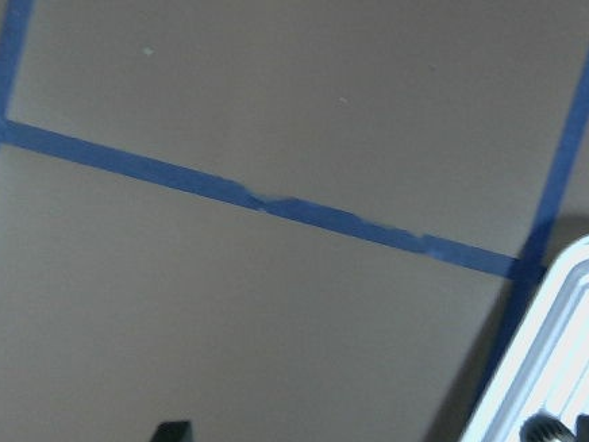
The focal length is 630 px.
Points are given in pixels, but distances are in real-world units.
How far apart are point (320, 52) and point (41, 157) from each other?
0.410 feet

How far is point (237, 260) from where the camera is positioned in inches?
10.95

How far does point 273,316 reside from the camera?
0.283 m

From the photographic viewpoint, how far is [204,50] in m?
0.262

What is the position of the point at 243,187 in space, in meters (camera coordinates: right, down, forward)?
(-0.022, -0.015, 0.273)

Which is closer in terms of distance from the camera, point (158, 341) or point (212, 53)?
point (212, 53)

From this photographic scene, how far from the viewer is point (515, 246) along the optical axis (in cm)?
28.0

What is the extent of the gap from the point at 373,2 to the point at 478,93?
0.060m

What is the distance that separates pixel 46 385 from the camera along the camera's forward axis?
0.286 meters

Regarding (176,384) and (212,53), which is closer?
(212,53)

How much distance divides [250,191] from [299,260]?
3.7 centimetres

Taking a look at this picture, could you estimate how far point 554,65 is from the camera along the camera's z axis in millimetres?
266

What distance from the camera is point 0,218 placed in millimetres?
273

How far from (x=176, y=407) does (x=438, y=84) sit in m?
0.185

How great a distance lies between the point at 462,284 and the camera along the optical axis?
282 mm

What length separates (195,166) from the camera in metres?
0.271

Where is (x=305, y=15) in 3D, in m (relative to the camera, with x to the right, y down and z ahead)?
(0.005, -0.086, 0.260)

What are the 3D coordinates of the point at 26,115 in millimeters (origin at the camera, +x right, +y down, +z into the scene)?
(-110, -44, 265)

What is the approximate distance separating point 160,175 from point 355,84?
0.092m

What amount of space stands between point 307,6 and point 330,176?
0.072 metres
